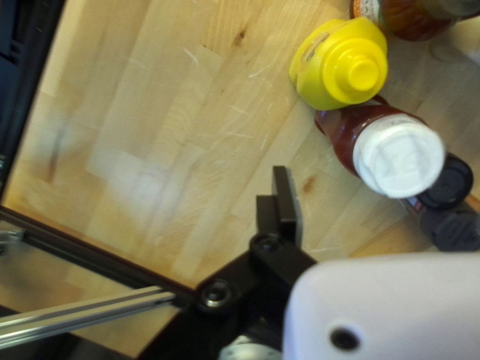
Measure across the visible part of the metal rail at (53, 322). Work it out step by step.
Actual size ~ 2.7 cm
Opposite edges: (50, 307), (56, 335)
Size in pixels = sqrt((56 - 50)**2 + (335 - 307)**2) = 29 px
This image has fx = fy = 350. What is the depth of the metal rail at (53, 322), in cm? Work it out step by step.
Depth = focal length * actual size / size in pixels = 350 * 2.7 / 29 = 32.6 cm
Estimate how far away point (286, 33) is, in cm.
33.9
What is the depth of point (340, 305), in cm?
7.9
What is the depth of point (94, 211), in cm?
41.6
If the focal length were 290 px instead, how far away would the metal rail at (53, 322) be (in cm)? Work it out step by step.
Depth = focal length * actual size / size in pixels = 290 * 2.7 / 29 = 27.0 cm
